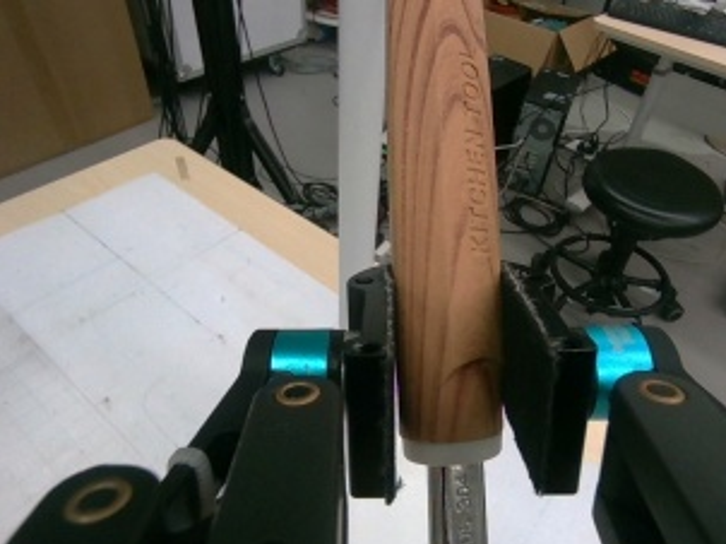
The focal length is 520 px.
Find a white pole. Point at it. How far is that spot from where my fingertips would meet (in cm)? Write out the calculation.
Where the fingertips would meet: at (432, 318), depth ≈ 11.2 cm
White pole: at (361, 133), depth ≈ 21.6 cm
Forward = object depth - fingertip depth = 21.6 - 11.2 = 10.4 cm
Right of the fingertips ≈ -2.1 cm
Down from the fingertips ≈ -7.0 cm
Straight-line distance = √(forward² + right² + down²) = √(10.4² + (-2.1)² + (-7.0)²) = 12.7 cm
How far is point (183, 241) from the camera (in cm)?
64.7
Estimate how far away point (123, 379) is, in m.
0.50
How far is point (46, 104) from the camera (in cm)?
173.3
